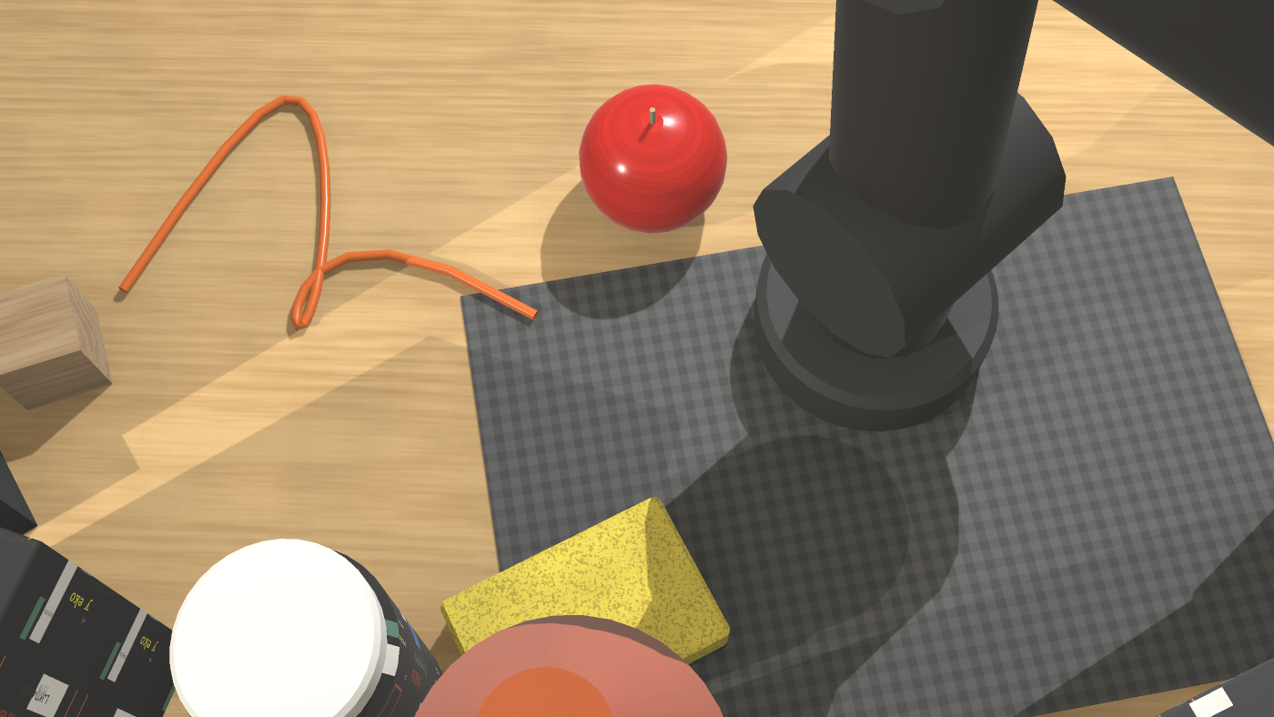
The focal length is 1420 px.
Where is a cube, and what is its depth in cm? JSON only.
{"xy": [50, 343], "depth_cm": 62.9}
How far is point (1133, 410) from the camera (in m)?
0.650
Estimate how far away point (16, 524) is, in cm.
62.5
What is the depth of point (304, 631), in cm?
47.1
